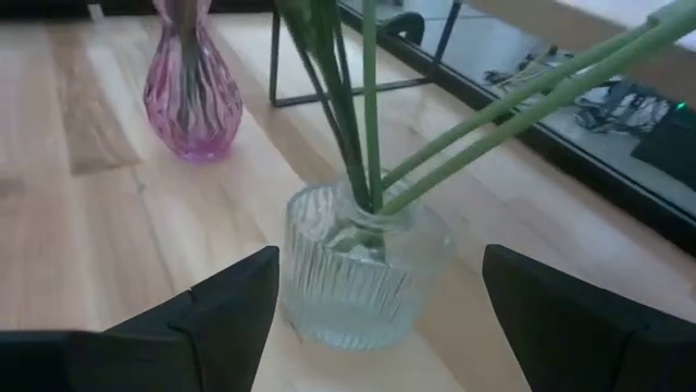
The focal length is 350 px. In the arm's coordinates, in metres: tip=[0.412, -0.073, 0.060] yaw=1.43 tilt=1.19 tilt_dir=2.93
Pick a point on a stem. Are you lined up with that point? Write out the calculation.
Stem: pixel (670, 31)
Where the gripper would land, going straight down: (340, 363)
Offset right in the picture ~ 0.050 m
Offset up in the picture ~ 0.016 m
Picture right, in the arm's axes = (cos(yaw), sin(yaw)) = (cos(1.43), sin(1.43)) = (0.140, 0.990)
Picture up, in the arm's axes = (-sin(yaw), cos(yaw)) = (-0.990, 0.140)
Move = offset right * picture right + offset up * picture up = 0.050 * (0.140, 0.990) + 0.016 * (-0.990, 0.140) = (-0.009, 0.052) m
New position = tip + move = (0.412, -0.073) + (-0.009, 0.052) = (0.403, -0.021) m
Length of the move = sqrt((-0.009)**2 + 0.052**2) = 0.053 m
Lined up (within 0.02 m)? 0.053 >= 0.02, so no
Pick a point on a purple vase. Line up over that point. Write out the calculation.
Purple vase: pixel (191, 97)
Where the gripper would land, going straight down: (340, 363)
Offset right in the picture ~ -0.103 m
Offset up in the picture ~ 0.132 m
Picture right, in the arm's axes = (cos(yaw), sin(yaw)) = (cos(1.43), sin(1.43)) = (0.140, 0.990)
Picture up, in the arm's axes = (-sin(yaw), cos(yaw)) = (-0.990, 0.140)
Move = offset right * picture right + offset up * picture up = -0.103 * (0.140, 0.990) + 0.132 * (-0.990, 0.140) = (-0.145, -0.083) m
New position = tip + move = (0.412, -0.073) + (-0.145, -0.083) = (0.267, -0.156) m
Length of the move = sqrt((-0.145)**2 + (-0.083)**2) = 0.167 m
Lined up before moving (within 0.02 m)? 0.167 >= 0.02, so no
